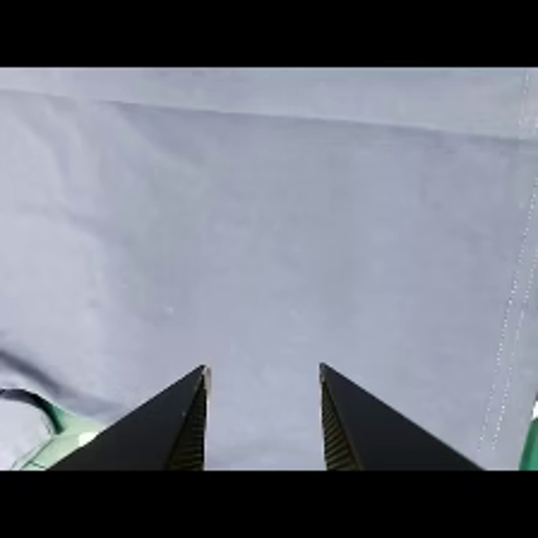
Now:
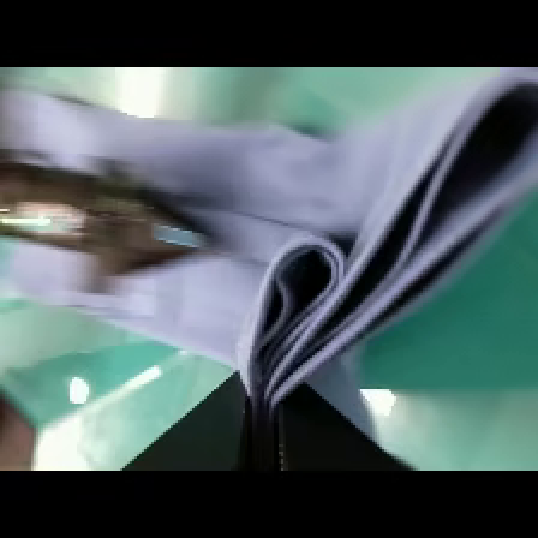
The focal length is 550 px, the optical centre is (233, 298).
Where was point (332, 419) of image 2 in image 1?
on the gripper
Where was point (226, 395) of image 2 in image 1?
on the gripper
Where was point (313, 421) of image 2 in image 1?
on the gripper
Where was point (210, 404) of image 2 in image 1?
on the gripper
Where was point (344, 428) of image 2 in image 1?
on the gripper
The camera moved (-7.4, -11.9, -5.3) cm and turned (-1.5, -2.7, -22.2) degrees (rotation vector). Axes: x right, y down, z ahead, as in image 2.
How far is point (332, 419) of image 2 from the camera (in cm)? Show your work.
Same point in image 1: it moves with the camera, so can't triangulate
Depth ~ 12.5 cm
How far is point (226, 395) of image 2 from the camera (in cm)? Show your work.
Same point in image 1: it moves with the camera, so can't triangulate
Depth ~ 14.1 cm
